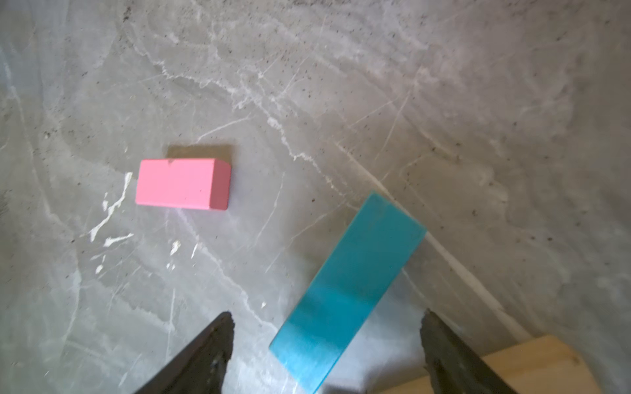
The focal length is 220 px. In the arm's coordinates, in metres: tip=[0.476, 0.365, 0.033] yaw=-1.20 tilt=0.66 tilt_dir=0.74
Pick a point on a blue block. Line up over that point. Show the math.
Blue block: at (348, 290)
Spot straight below the gripper: (327, 320)
Offset right in the picture: about 0.010 m
Offset up in the picture: about 0.012 m
Picture right, in the arm's axes = (cos(yaw), sin(yaw)) = (cos(-1.20), sin(-1.20)) = (0.362, -0.932)
Picture up, in the arm's axes = (-sin(yaw), cos(yaw)) = (0.932, 0.362)
Move = offset right * picture right + offset up * picture up = 0.010 * (0.362, -0.932) + 0.012 * (0.932, 0.362) = (0.015, -0.005) m
New position = tip + move = (0.476, 0.365) + (0.015, -0.005) = (0.491, 0.360) m
Distance to move = sqrt(0.015^2 + (-0.005)^2) = 0.016 m
Lined up before moving (within 0.02 m)? 0.016 < 0.02, so yes
